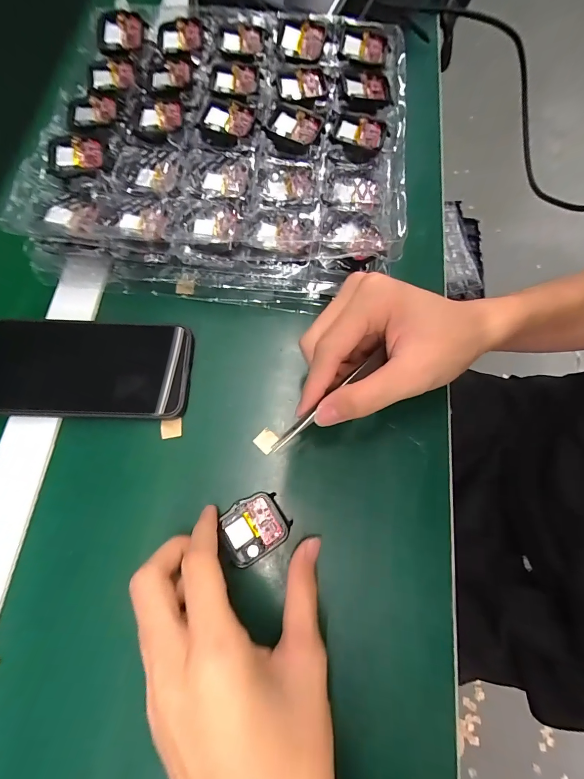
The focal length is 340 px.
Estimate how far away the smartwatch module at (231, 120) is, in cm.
28.3
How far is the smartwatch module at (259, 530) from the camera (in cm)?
23.5
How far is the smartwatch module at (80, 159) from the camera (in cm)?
27.2
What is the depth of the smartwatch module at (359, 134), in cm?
28.0
